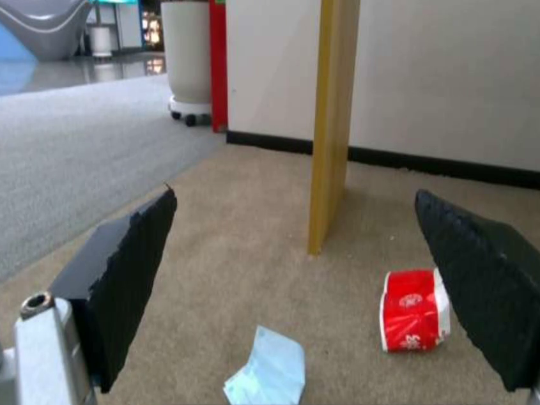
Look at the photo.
| lens-to-point <216, 78> distance | 150.0 cm |
| point <298, 199> depth | 92.5 cm |
| point <71, 20> to point <188, 213> dist | 558.7 cm |
| point <383, 109> vs point <396, 397> closest | point <396, 397> |
| estimated 3D distance, point <444, 158> to point <383, 109> | 24.9 cm |
